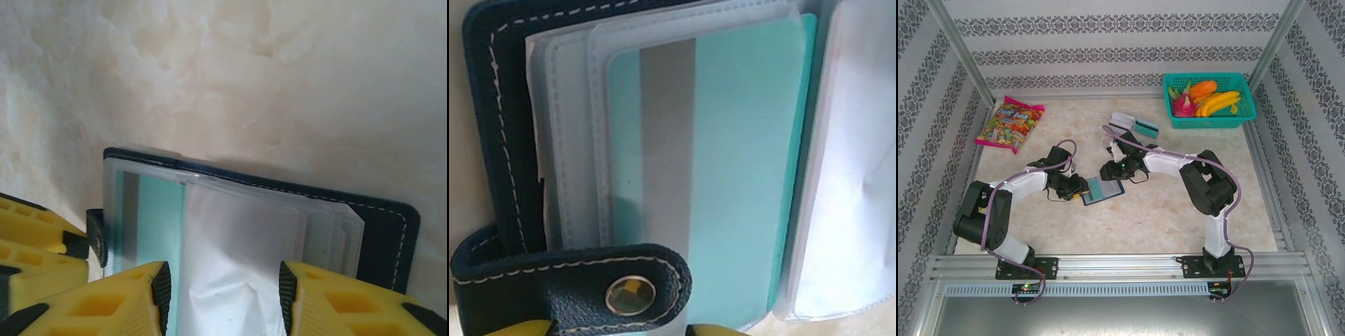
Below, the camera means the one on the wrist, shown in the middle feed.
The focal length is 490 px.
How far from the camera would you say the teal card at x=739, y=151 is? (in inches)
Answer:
Maybe 4.3 in.
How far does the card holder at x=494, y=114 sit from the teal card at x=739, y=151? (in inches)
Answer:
My estimate is 2.1 in.
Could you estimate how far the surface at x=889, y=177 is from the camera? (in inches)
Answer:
The depth is 5.5 in.
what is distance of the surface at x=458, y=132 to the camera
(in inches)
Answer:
Roughly 3.2 in.
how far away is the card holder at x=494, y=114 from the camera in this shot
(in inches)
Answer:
Somewhere near 3.0 in.
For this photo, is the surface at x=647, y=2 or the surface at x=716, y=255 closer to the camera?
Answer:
The surface at x=647, y=2, by the look of it.
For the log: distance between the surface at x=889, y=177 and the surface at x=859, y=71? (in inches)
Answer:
Around 1.5 in.
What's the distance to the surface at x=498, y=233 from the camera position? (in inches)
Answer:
I'd estimate 3.5 in.
